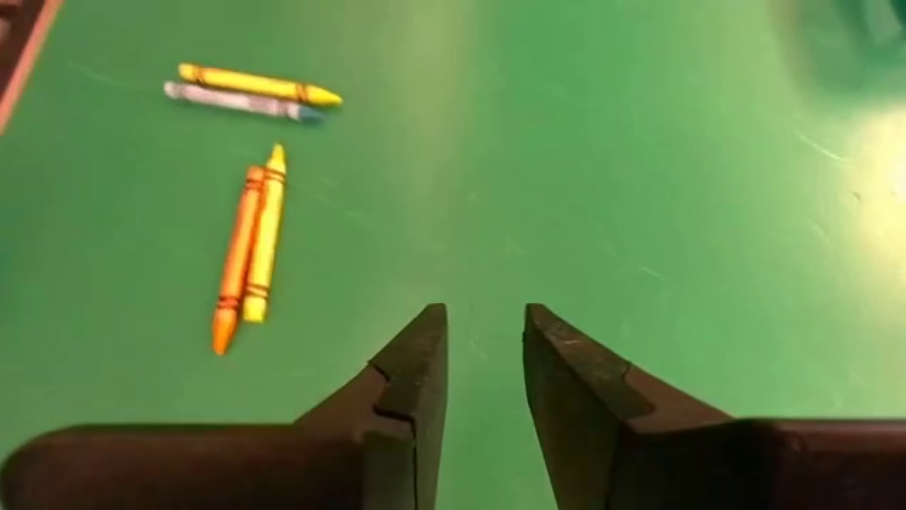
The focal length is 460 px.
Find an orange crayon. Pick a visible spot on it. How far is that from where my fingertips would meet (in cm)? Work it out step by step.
Where the fingertips would meet: at (494, 330), depth ≈ 10.9 cm
Orange crayon: at (247, 214), depth ≈ 22.4 cm
Forward = object depth - fingertip depth = 22.4 - 10.9 = 11.5 cm
Right of the fingertips ≈ -10.9 cm
Down from the fingertips ≈ -3.6 cm
Straight-line distance = sqrt(forward^2 + right^2 + down^2) = sqrt(11.5^2 + (-10.9)^2 + (-3.6)^2) = 16.2 cm
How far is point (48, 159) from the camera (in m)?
0.244
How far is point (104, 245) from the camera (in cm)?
22.5
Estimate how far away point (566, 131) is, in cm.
25.0
